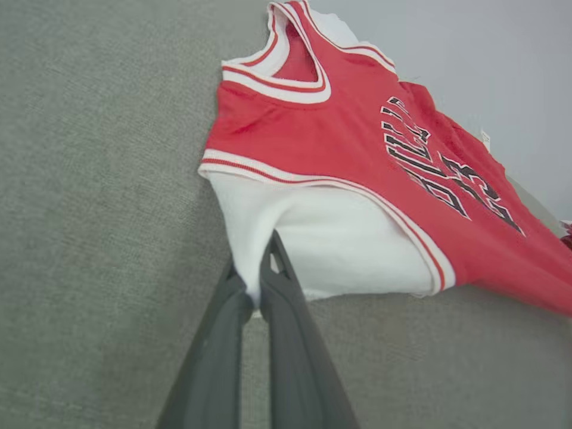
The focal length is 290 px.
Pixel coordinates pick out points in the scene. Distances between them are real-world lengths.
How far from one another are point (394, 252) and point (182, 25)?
201mm

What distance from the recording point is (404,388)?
18.0 centimetres

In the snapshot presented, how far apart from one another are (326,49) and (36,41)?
0.23m

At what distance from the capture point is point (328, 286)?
14.6 cm

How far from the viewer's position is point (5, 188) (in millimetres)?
102

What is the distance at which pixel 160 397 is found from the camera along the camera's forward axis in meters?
0.12

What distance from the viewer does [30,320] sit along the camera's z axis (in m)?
0.10

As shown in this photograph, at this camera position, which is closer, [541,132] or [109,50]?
[109,50]

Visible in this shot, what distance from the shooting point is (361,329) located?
0.17 metres

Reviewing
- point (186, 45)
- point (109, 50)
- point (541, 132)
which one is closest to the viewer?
point (109, 50)

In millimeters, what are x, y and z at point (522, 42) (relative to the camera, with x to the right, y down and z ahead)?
(423, -309, 540)

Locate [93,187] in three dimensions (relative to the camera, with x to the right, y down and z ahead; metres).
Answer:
(-0.084, -0.012, 0.119)

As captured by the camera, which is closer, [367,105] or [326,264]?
[326,264]

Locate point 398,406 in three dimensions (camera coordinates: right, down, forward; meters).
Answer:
(0.064, 0.110, 0.175)

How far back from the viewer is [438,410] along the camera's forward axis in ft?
0.62

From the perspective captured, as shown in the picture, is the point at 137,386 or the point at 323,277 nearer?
the point at 137,386

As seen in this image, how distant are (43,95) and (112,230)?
7.3cm

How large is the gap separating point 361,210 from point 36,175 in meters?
0.15

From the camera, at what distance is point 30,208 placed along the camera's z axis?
0.10m

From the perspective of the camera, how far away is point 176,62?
0.17 metres

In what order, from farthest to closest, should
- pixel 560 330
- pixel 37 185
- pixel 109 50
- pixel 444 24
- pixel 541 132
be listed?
pixel 541 132 > pixel 444 24 > pixel 560 330 > pixel 109 50 > pixel 37 185

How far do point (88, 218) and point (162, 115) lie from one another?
0.217ft

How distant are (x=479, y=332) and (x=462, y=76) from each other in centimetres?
55.2
